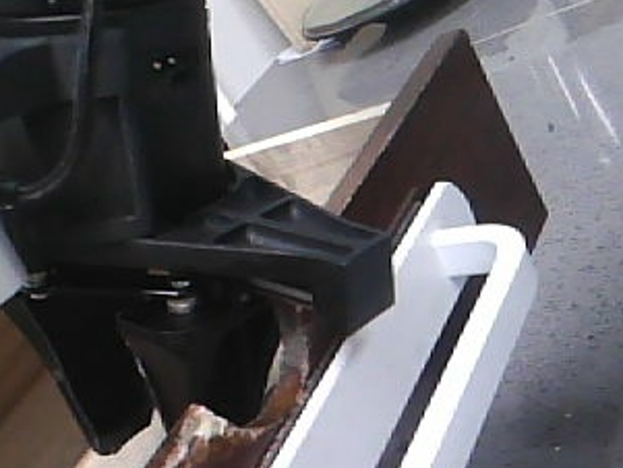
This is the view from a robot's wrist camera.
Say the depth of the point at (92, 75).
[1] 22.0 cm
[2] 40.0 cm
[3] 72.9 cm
[1] 22.0 cm
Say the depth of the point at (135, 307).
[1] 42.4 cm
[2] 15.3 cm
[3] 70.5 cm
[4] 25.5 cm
[4] 25.5 cm
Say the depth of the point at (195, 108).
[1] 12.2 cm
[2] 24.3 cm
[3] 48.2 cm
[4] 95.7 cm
[2] 24.3 cm
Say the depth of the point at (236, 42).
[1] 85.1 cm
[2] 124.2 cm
[2] 124.2 cm
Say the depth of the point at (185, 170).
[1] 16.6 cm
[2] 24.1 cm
[2] 24.1 cm
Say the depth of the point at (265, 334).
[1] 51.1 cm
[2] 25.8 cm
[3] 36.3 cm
[2] 25.8 cm
